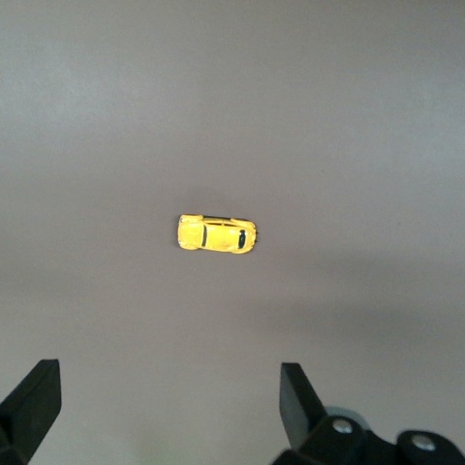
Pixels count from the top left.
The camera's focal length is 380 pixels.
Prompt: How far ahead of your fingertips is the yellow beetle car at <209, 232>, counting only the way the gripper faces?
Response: Approx. 33.5 centimetres.

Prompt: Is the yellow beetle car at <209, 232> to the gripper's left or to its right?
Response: Right.

